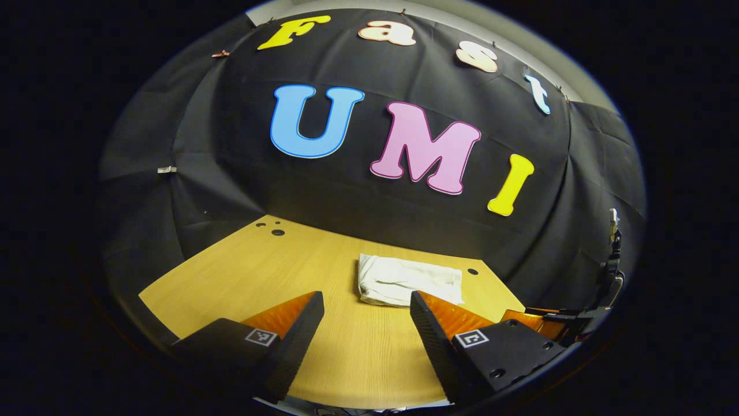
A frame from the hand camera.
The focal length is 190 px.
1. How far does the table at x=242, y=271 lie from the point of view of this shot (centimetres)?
The table at x=242, y=271 has a depth from the camera of 40.7 centimetres.
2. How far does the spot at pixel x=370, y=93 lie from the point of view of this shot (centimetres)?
The spot at pixel x=370, y=93 has a depth from the camera of 51.3 centimetres.
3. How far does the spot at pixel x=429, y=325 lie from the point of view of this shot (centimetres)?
The spot at pixel x=429, y=325 has a depth from the camera of 9.1 centimetres.
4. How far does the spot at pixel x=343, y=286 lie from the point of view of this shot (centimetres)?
The spot at pixel x=343, y=286 has a depth from the camera of 47.7 centimetres.
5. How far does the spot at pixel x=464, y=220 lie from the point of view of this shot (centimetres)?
The spot at pixel x=464, y=220 has a depth from the camera of 68.9 centimetres.
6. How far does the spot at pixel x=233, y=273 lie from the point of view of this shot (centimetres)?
The spot at pixel x=233, y=273 has a depth from the camera of 38.4 centimetres.
